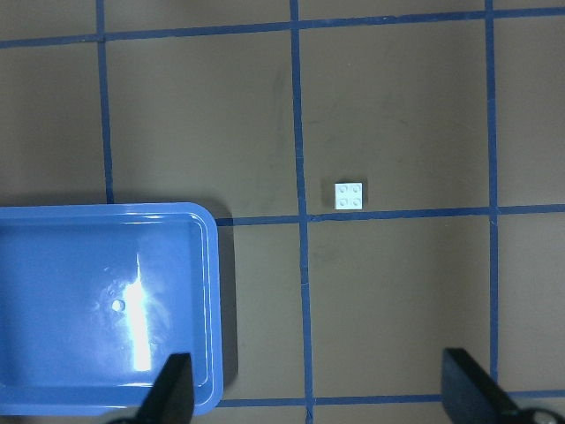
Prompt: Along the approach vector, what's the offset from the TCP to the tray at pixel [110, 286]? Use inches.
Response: 14.3 inches from the fingertips.

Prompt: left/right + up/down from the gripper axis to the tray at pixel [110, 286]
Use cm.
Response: You'd move 23.8 centimeters left and 7.9 centimeters down.

